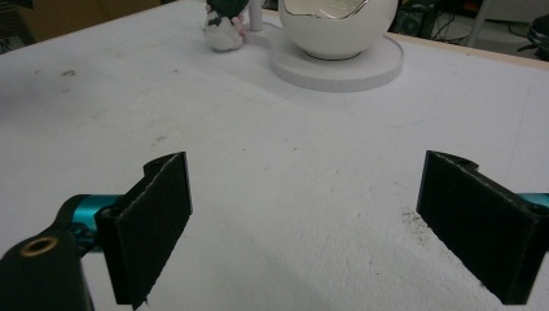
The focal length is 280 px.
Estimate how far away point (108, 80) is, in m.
0.36
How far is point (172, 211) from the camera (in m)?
0.09
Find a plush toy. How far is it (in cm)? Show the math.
Pixel: (223, 29)
Opposite edges: (206, 23), (242, 26)
Apparent span = sqrt((242 - 206)**2 + (26 - 23)**2) = 36 px
True span ~ 4.9 cm
Depth = focal length * true span / apparent span = 280 * 4.9 / 36 = 38.1 cm
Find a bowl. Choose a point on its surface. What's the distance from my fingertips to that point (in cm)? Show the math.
Where the fingertips would meet: at (296, 171), depth ~ 11.2 cm
Bowl: at (334, 27), depth ~ 28.5 cm
Forward = object depth - fingertip depth = 28.5 - 11.2 = 17.3 cm
Right of the fingertips ~ 5.3 cm
Down from the fingertips ~ -13.6 cm
Distance = sqrt(forward**2 + right**2 + down**2) = sqrt(17.3**2 + 5.3**2 + (-13.6)**2) = 22.6 cm
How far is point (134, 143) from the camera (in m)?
0.26
